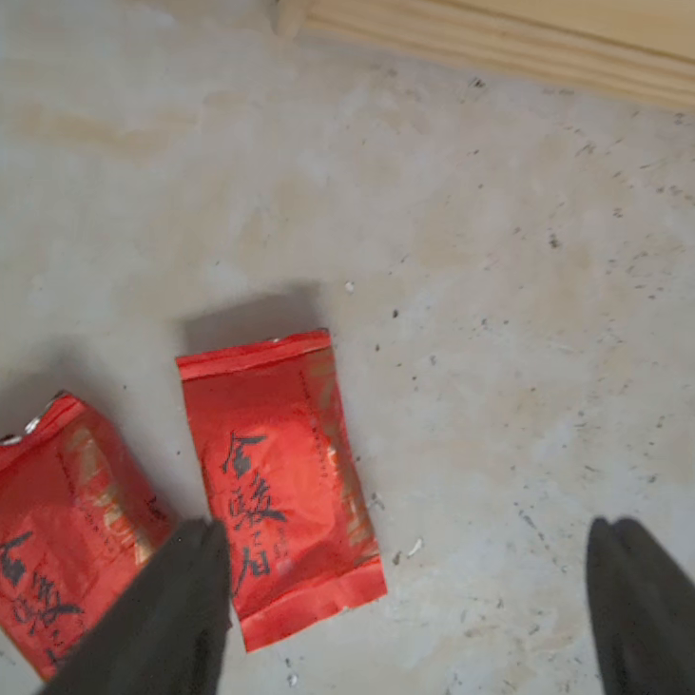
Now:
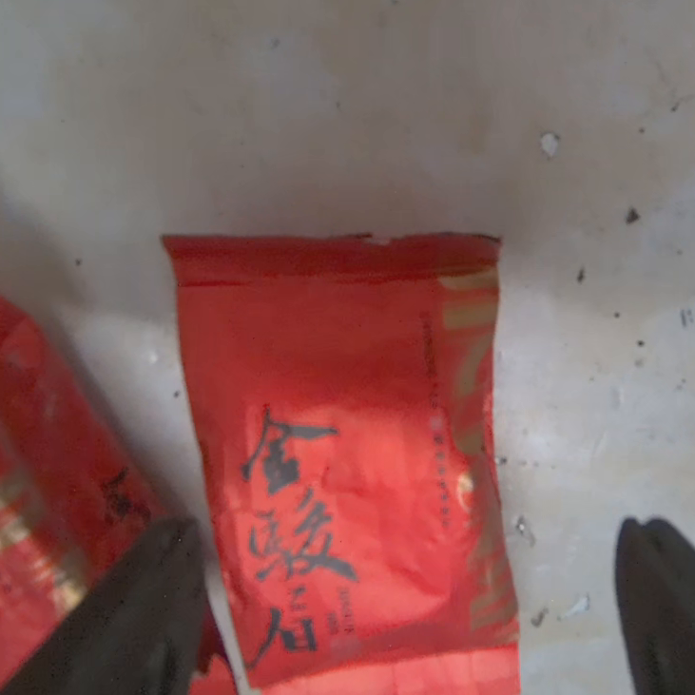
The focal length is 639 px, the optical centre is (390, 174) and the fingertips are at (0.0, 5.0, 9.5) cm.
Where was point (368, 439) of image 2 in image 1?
[284, 441]
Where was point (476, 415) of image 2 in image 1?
[335, 422]
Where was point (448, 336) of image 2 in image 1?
[314, 380]
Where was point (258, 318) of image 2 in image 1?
[223, 389]
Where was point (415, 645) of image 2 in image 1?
[327, 567]
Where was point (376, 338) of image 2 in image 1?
[280, 388]
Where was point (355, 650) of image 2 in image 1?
[291, 570]
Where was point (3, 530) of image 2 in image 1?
[110, 514]
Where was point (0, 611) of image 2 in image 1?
[108, 564]
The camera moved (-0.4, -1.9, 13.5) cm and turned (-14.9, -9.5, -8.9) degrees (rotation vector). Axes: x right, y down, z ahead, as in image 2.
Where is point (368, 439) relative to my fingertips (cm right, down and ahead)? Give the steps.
Same point in image 1: (284, 441)
Lens distortion: small, but non-square pixels can throw off triangulation
Depth ≈ 10.5 cm
Right of the camera ≈ -0.4 cm
Down from the camera ≈ 4.1 cm
Offset = (right, down, depth) - fingertips = (-0.4, 4.1, 10.5) - (0.0, 5.0, 9.5) = (-0.4, -0.9, 1.0) cm
Is that point where the fingertips would close? maybe
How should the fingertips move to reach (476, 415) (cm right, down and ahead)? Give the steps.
Same point in image 1: (335, 422)
Lens distortion: small, but non-square pixels can throw off triangulation
Depth ≈ 10.9 cm
Right of the camera ≈ 1.5 cm
Down from the camera ≈ 3.8 cm
Offset = (right, down, depth) - fingertips = (1.5, 3.8, 10.9) - (0.0, 5.0, 9.5) = (1.5, -1.2, 1.4) cm
Is that point where the fingertips would close? no
